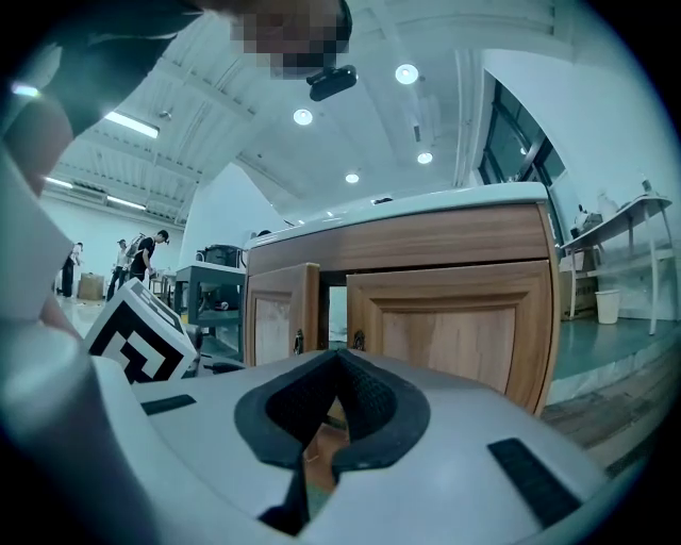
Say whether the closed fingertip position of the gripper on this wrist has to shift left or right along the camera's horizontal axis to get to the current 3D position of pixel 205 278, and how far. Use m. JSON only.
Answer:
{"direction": "left", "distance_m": 0.752}

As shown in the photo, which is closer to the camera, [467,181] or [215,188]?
[215,188]

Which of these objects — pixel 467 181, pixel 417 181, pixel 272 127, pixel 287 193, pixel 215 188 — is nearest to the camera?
pixel 215 188

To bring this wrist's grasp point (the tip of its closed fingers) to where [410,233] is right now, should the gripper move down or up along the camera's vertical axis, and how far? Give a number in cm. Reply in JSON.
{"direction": "up", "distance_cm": 9.5}

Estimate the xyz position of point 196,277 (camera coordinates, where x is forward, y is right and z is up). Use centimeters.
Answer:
(70.4, -78.6, -6.3)

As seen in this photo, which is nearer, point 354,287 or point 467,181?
point 354,287

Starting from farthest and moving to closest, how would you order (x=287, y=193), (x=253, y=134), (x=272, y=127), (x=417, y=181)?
(x=287, y=193) > (x=417, y=181) > (x=272, y=127) > (x=253, y=134)

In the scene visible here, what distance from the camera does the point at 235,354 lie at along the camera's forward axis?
2.851 feet

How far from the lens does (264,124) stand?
149.4 cm

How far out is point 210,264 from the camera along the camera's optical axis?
2.540 ft

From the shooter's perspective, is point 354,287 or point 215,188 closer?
point 354,287

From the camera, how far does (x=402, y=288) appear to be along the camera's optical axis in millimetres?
191

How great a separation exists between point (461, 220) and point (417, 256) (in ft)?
0.233

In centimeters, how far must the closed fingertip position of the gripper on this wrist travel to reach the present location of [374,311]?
11.2

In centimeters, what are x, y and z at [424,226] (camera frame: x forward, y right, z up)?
(18.8, 10.8, 5.1)

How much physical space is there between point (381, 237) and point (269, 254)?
24.0 centimetres

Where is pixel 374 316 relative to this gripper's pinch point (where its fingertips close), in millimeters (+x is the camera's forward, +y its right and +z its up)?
(98, 53, -14)

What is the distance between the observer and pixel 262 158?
517.4 cm

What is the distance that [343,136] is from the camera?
4426 mm

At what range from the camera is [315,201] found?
25.651ft

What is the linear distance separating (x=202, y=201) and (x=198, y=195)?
22.7 centimetres

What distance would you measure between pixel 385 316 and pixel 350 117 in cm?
565.6

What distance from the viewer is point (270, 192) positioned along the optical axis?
7.111 metres

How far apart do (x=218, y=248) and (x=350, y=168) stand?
567.3cm

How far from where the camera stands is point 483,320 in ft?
0.470

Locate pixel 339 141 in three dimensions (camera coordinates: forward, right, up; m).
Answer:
(4.597, 0.011, 4.213)

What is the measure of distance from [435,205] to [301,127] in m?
5.918
